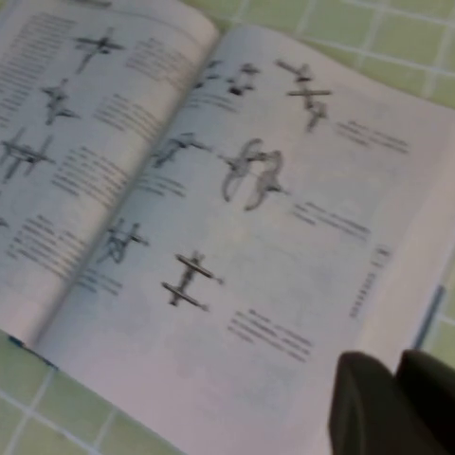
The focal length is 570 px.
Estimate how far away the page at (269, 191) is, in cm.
37.0
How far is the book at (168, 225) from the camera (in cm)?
37.8
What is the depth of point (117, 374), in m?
0.329
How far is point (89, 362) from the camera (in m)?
0.332
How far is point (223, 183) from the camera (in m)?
0.364
